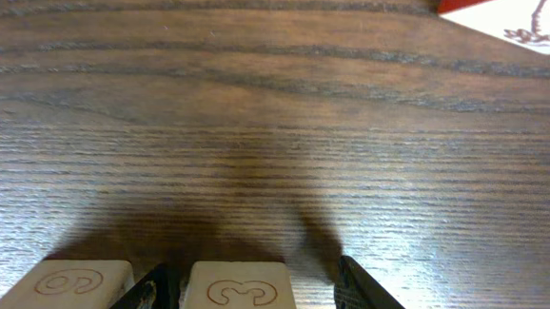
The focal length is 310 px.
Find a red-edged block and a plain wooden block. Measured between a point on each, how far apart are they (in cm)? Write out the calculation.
Red-edged block: at (513, 19), depth ≈ 6.4 cm
Plain wooden block: at (240, 306), depth ≈ 7.9 cm
Offset across the image ≈ 8.8 cm
Depth offset = 7.9 - 6.4 = 1.5 cm
Total distance = √(offset across the image² + depth offset²) = √(8.8² + 1.5²) = 8.9 cm
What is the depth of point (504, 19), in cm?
6.6
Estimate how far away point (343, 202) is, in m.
0.092
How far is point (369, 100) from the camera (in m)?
0.083
